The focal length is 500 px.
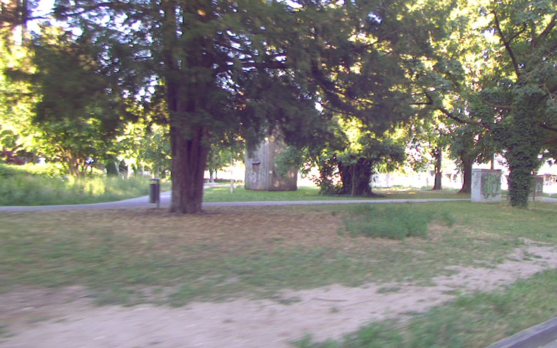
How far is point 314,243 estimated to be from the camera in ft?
29.8

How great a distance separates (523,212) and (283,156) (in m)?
14.9

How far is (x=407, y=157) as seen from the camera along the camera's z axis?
3106cm

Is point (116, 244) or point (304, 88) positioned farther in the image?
point (304, 88)

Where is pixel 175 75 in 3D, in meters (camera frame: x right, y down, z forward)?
(-2.37, -2.18, 11.46)

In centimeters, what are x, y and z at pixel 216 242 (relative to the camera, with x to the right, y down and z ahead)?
(-106, 113, 851)

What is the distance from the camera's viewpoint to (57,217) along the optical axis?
39.2ft

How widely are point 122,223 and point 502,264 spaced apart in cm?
726

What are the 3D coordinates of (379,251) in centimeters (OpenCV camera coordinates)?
(177, 130, 868)

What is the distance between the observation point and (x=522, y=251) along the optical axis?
9.24 meters

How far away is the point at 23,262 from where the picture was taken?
663 centimetres

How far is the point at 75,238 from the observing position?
8.36 meters

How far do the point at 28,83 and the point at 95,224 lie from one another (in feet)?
10.0

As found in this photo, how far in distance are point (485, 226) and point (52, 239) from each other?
1027 centimetres

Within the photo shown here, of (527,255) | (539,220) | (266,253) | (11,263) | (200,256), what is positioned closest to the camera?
(11,263)

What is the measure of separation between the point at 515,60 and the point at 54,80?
2064 cm

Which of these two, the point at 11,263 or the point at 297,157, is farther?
the point at 297,157

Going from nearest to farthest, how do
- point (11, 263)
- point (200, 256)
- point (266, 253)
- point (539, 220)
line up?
point (11, 263)
point (200, 256)
point (266, 253)
point (539, 220)

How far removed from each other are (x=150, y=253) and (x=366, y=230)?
15.8 feet

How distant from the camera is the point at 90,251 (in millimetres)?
7510

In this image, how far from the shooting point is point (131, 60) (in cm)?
865

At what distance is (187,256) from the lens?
7482mm

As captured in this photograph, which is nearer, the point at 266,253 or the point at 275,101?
the point at 266,253
